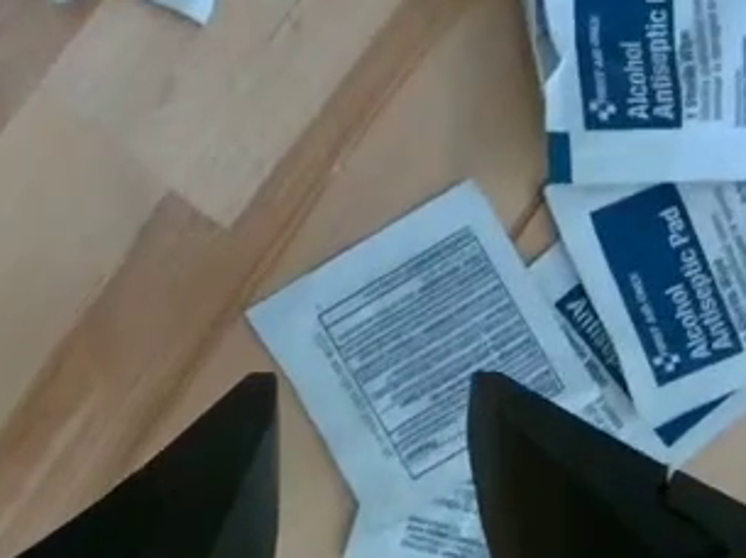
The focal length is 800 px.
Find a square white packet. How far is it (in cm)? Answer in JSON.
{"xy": [414, 312], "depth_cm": 15.4}
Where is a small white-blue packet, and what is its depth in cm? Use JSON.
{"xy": [666, 13], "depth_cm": 15.0}
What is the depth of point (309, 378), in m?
0.15
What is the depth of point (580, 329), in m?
0.16
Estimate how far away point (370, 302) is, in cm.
15.3
